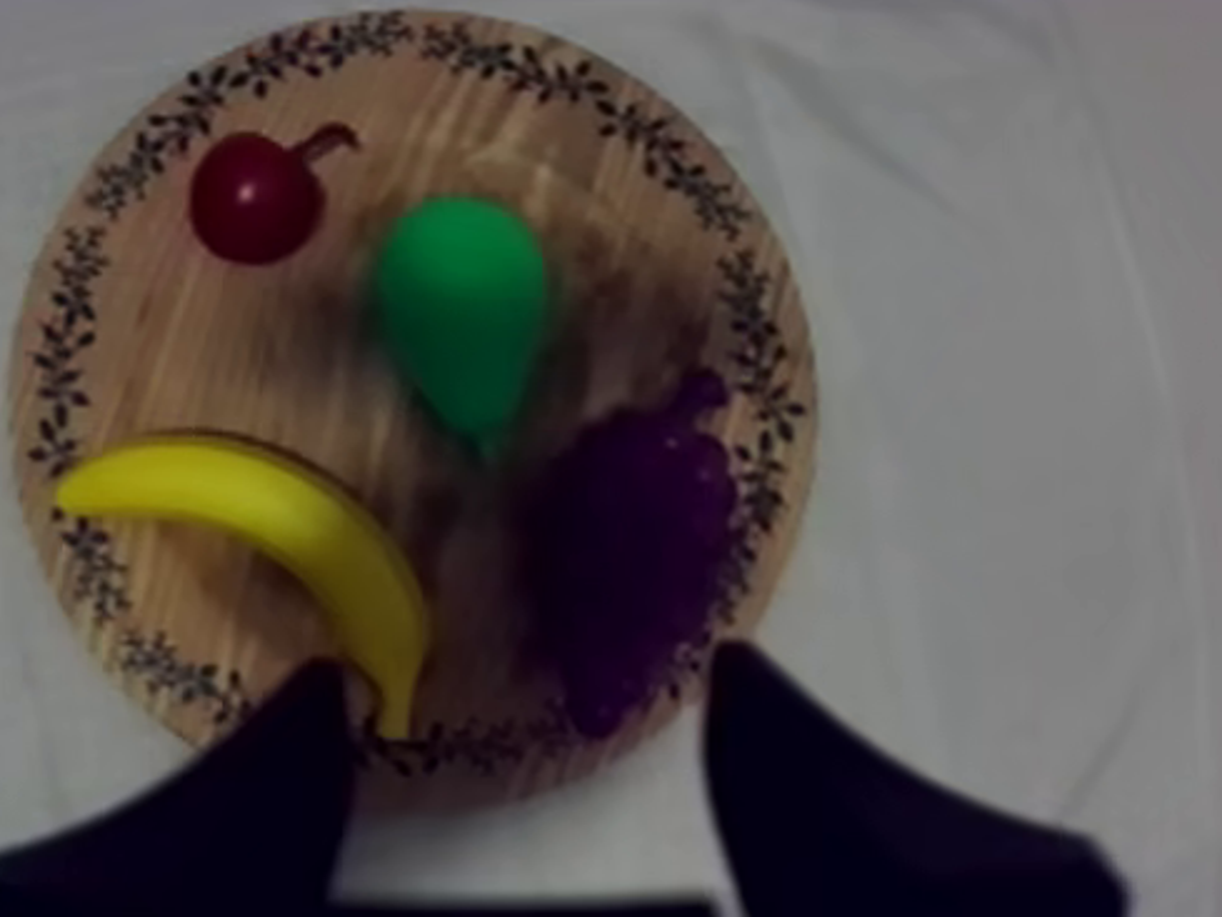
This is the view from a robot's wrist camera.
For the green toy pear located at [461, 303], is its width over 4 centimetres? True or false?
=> true
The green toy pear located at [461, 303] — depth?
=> 31.8 centimetres
